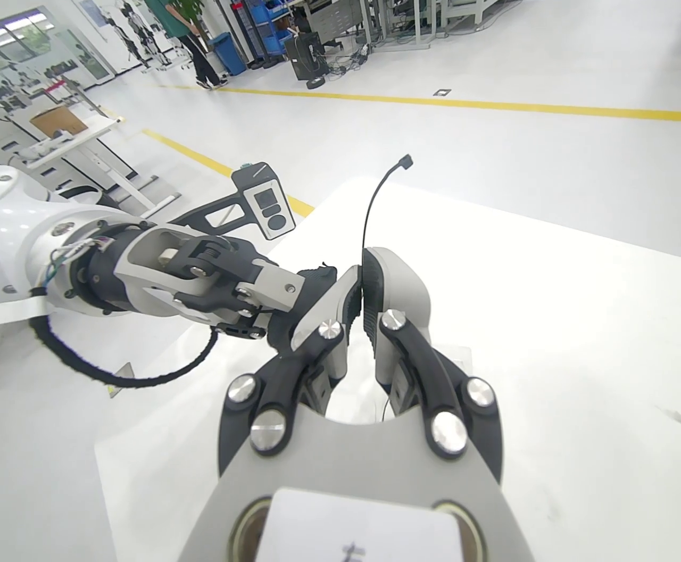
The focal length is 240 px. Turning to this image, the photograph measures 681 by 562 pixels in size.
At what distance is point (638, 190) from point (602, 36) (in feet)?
6.341

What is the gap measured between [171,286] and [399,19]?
465.7 centimetres

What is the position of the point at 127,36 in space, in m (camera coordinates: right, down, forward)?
(-4.964, -4.797, 4.974)

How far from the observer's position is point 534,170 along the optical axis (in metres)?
1.350

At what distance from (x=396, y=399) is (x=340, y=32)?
4.581 metres

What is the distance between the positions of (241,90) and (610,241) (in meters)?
5.074

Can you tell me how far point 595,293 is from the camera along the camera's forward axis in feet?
0.897

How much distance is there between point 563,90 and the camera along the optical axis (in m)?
1.694

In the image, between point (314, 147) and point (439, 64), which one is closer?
point (314, 147)

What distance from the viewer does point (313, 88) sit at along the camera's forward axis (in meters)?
3.105

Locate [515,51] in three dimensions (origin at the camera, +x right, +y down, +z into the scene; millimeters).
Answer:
(1440, -1971, 2210)

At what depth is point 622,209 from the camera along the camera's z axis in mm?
1084

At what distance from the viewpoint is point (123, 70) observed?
5.367m

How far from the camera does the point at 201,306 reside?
131 mm

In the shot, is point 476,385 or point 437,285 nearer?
point 476,385

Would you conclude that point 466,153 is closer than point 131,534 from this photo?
No

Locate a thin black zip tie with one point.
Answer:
[370, 206]

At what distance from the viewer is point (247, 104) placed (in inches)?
134.00
